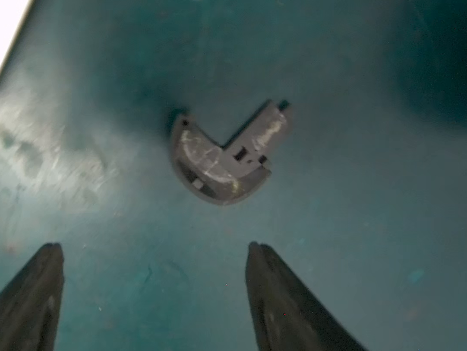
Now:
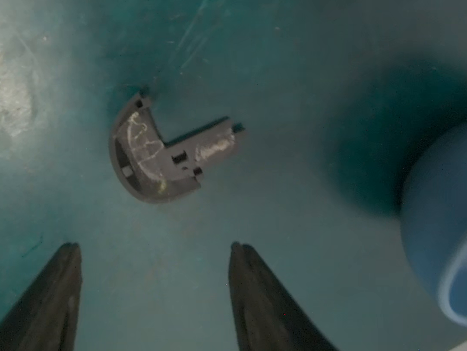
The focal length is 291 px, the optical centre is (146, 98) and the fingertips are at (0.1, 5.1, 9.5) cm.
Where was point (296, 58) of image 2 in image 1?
[312, 18]
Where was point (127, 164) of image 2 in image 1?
[195, 177]
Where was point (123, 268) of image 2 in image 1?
[232, 273]
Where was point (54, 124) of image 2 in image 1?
[123, 168]
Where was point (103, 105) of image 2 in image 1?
[155, 136]
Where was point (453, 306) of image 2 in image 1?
out of view
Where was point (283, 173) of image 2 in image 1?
[350, 128]
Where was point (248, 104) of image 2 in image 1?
[284, 79]
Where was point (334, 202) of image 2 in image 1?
[421, 133]
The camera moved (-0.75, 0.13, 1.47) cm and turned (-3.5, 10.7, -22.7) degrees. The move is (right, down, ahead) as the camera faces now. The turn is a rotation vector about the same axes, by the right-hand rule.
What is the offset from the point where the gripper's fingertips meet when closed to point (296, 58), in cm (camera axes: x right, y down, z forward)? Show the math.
Same point in image 1: (312, 18)
Lens distortion: small, but non-square pixels can throw off triangulation
Depth ≈ 12.9 cm
Right of the camera ≈ 6.7 cm
Down from the camera ≈ -1.6 cm
Offset = (right, down, depth) - fingertips = (6.7, -1.6, 12.9) - (0.1, 5.1, 9.5) = (6.6, -6.7, 3.4) cm
Between the fingers? no
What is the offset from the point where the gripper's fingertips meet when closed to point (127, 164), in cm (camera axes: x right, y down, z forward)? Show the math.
Same point in image 1: (195, 177)
Lens distortion: small, but non-square pixels can throw off triangulation
Depth ≈ 13.0 cm
Right of the camera ≈ -0.8 cm
Down from the camera ≈ 2.7 cm
Offset = (right, down, depth) - fingertips = (-0.8, 2.7, 13.0) - (0.1, 5.1, 9.5) = (-0.9, -2.4, 3.5) cm
Between the fingers? no
